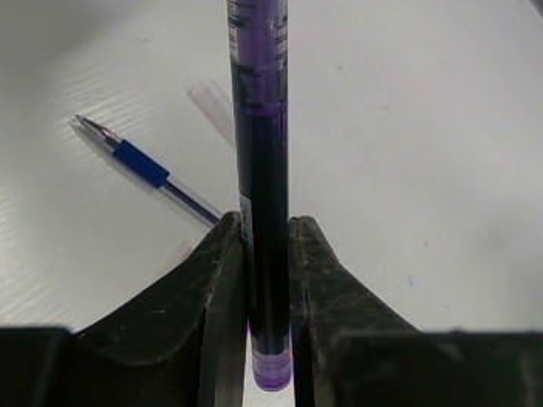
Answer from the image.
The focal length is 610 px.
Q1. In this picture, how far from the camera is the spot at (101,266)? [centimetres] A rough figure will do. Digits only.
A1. 28

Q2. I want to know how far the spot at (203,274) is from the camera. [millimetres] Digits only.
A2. 103

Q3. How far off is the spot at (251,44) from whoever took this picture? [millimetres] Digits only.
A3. 97

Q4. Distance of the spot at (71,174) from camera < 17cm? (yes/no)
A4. no

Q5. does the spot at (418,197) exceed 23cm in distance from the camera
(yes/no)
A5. yes

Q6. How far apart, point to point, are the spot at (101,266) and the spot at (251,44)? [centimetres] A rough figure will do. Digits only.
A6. 21

